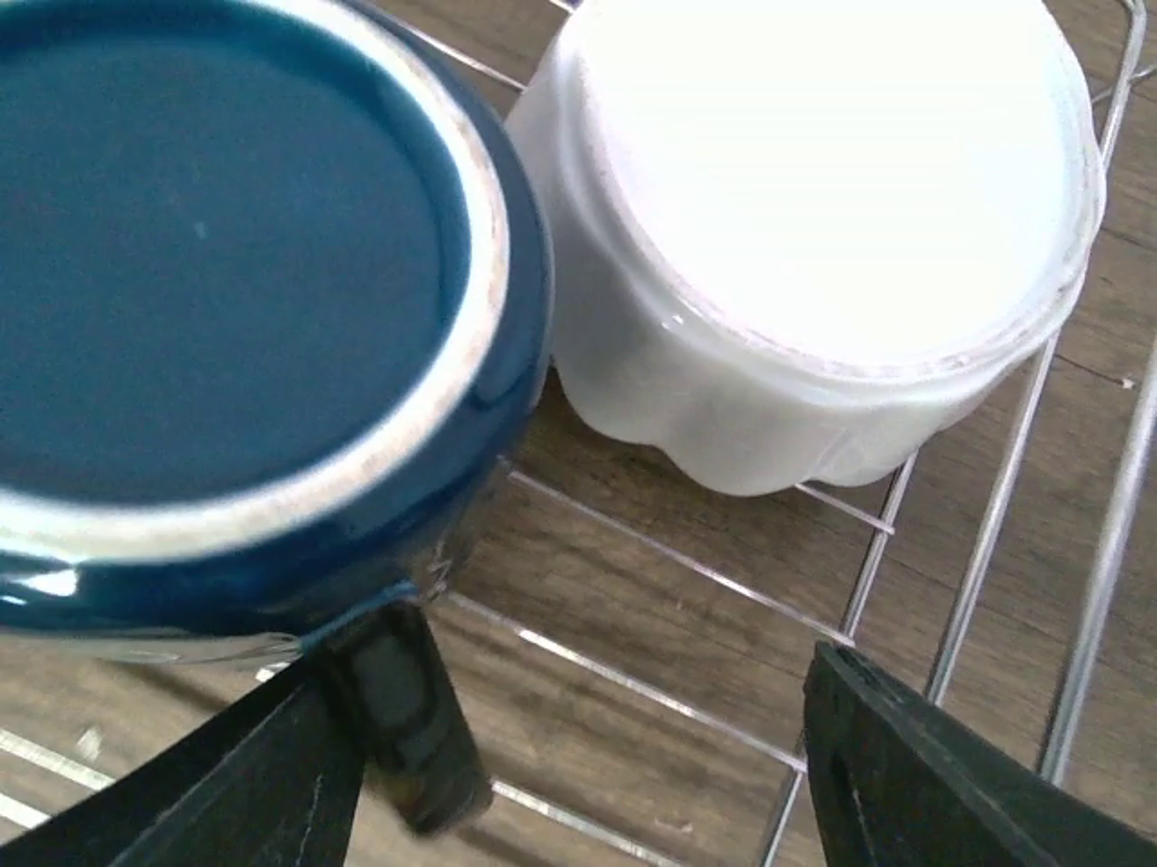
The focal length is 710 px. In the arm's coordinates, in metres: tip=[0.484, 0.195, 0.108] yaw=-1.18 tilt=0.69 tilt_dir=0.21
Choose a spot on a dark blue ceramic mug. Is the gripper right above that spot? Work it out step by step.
Dark blue ceramic mug: pixel (275, 261)
Spot straight below the gripper: (534, 648)
Error right in the picture ≈ -0.037 m
Error up in the picture ≈ 0.046 m
Picture right, in the arm's axes = (cos(yaw), sin(yaw)) = (cos(-1.18), sin(-1.18)) = (0.381, -0.925)
Picture up, in the arm's axes = (-sin(yaw), cos(yaw)) = (0.925, 0.381)
Move = error right × picture right + error up × picture up = -0.037 × (0.381, -0.925) + 0.046 × (0.925, 0.381) = (0.028, 0.052) m
Target = tip + move = (0.484, 0.195) + (0.028, 0.052) = (0.512, 0.247) m
Length of the move = √(0.028² + 0.052²) = 0.059 m
Lined up (within 0.02 m)? 0.059 ≥ 0.02, so no
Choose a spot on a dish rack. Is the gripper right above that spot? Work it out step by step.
Dish rack: pixel (1071, 694)
Spot straight below the gripper: (534, 648)
Error right in the picture ≈ 0.151 m
Error up in the picture ≈ -0.014 m
Picture right, in the arm's axes = (cos(yaw), sin(yaw)) = (cos(-1.18), sin(-1.18)) = (0.381, -0.925)
Picture up, in the arm's axes = (-sin(yaw), cos(yaw)) = (0.925, 0.381)
Move = error right × picture right + error up × picture up = 0.151 × (0.381, -0.925) + (-0.014) × (0.925, 0.381) = (0.045, -0.145) m
Target = tip + move = (0.484, 0.195) + (0.045, -0.145) = (0.529, 0.050) m
Length of the move = √(0.045² + (-0.145)²) = 0.152 m
Lined up (within 0.02 m)? 0.152 ≥ 0.02, so no
